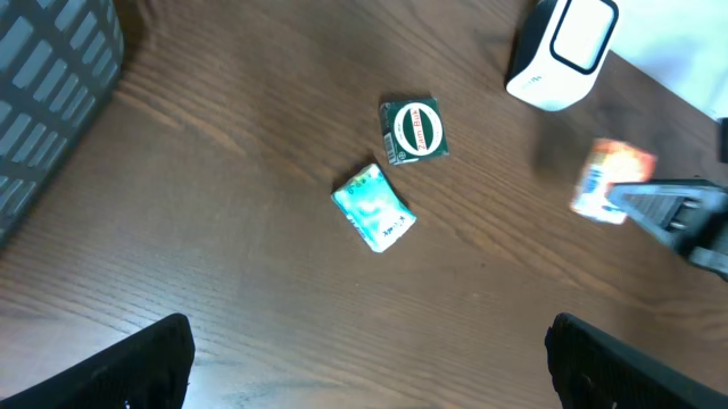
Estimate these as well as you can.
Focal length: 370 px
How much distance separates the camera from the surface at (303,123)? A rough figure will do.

About 38 cm.

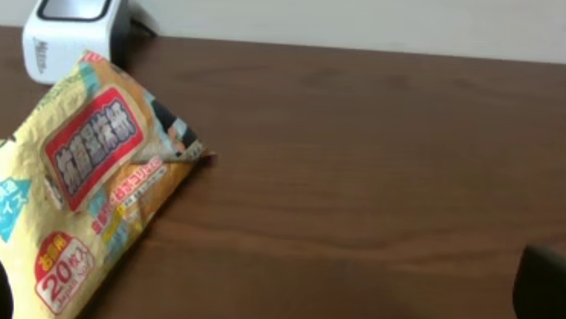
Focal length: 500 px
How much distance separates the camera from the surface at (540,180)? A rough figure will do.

About 41 cm.

